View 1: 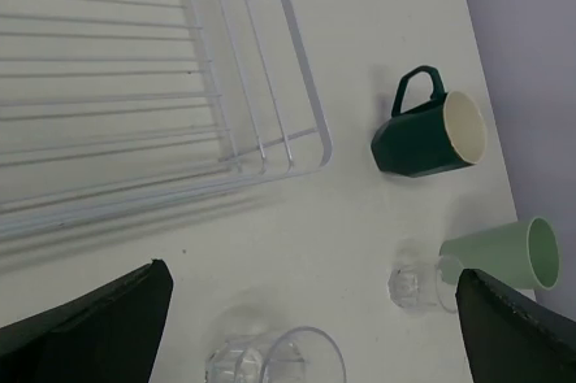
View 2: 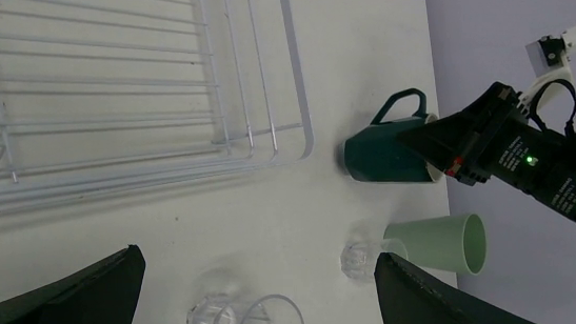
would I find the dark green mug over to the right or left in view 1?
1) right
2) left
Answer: 1) right
